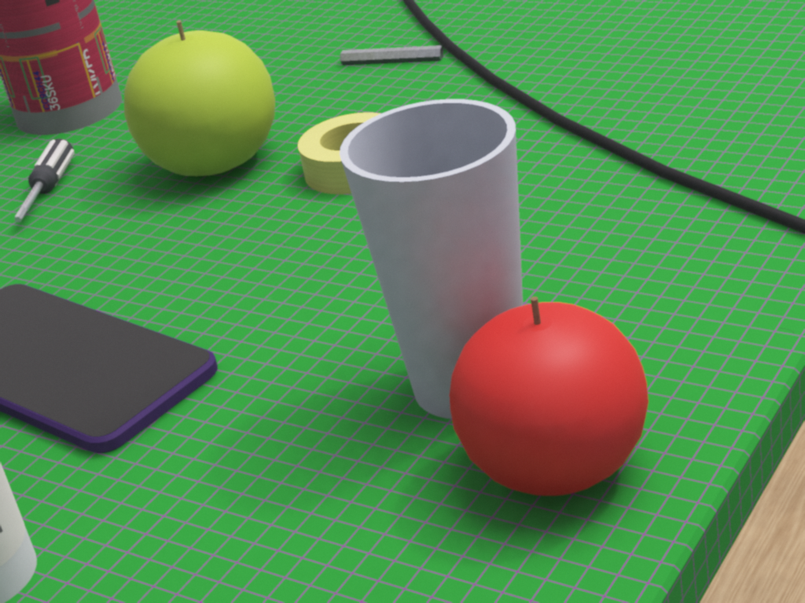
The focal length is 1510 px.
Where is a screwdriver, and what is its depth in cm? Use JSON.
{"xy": [47, 172], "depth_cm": 82.6}
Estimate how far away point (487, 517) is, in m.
0.543
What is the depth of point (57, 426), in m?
0.625
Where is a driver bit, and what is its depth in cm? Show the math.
Position in the image: (391, 55)
Opposite edges: (340, 58), (442, 53)
Size in the image = √((442 − 340)² + (58 − 53)²) = 102 px
Physical size ≈ 6.4 cm
Depth = focal length × physical size ÷ size in the image = 1510 × 6.4 ÷ 102 = 94.7 cm
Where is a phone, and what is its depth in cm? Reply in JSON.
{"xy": [90, 370], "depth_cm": 65.6}
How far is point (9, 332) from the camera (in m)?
0.695
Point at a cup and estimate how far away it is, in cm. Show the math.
Position in the image: (439, 228)
Opposite edges: (378, 277), (519, 234)
Size in the image = √((519 − 378)² + (277 − 234)²) = 147 px
Physical size ≈ 5.5 cm
Depth = focal length × physical size ÷ size in the image = 1510 × 5.5 ÷ 147 = 56.5 cm
